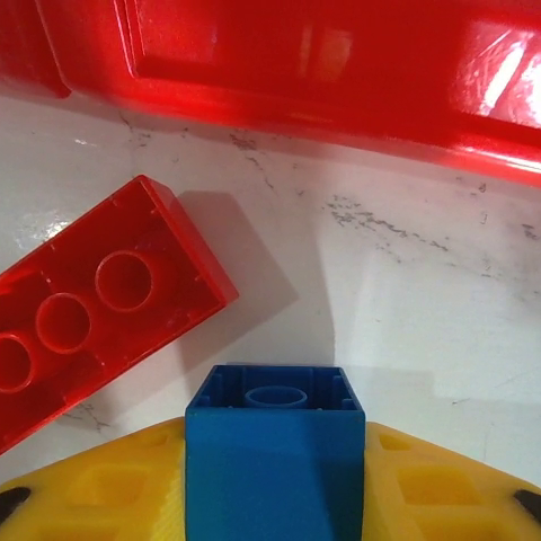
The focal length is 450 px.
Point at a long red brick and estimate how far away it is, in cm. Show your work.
Pixel: (64, 316)
Edges: (29, 255), (111, 378)
Size in the image = sqrt((111 - 29)**2 + (378 - 255)**2) = 148 px
True size ~ 3.1 cm
Distance = focal length * true size / size in the image = 450 * 3.1 / 148 = 9.4 cm
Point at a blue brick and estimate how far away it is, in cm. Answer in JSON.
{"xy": [276, 451], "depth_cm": 7.6}
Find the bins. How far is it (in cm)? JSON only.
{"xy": [362, 78], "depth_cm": 7.1}
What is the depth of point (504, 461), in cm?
10.8
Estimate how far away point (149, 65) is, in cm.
7.5
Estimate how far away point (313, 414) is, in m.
0.080
